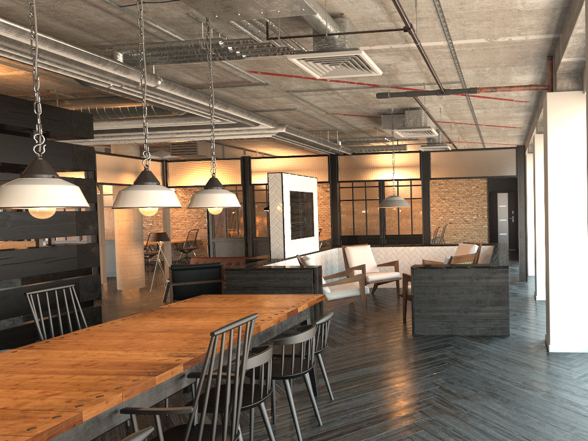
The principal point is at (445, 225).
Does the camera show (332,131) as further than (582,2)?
Yes

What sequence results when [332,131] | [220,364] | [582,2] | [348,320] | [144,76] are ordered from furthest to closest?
[332,131], [348,320], [582,2], [144,76], [220,364]

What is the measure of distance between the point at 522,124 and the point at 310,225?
4374 mm

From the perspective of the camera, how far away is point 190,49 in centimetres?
393

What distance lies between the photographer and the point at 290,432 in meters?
3.28

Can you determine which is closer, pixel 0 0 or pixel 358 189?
pixel 0 0

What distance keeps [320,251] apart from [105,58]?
5064mm

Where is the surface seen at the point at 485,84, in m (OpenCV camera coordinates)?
(0.51, -1.81, 6.14)

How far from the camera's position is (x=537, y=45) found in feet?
15.4

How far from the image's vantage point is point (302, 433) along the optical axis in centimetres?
326

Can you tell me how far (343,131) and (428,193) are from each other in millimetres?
2102

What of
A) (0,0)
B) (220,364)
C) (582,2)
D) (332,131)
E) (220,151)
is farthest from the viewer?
(220,151)

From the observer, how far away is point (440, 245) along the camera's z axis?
9147 millimetres

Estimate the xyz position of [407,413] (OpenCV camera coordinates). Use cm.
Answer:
(-28, 139, 354)

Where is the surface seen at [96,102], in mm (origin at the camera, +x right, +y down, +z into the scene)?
(-4333, -1524, 5929)

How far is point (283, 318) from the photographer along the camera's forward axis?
337 cm

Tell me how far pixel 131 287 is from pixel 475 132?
782 cm

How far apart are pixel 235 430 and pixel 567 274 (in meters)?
3.51

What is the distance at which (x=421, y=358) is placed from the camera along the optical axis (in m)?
4.83

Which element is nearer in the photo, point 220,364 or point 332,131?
point 220,364

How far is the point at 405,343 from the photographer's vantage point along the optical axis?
539cm

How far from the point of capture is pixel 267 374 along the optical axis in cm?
273

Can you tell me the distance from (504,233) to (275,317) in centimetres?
1410
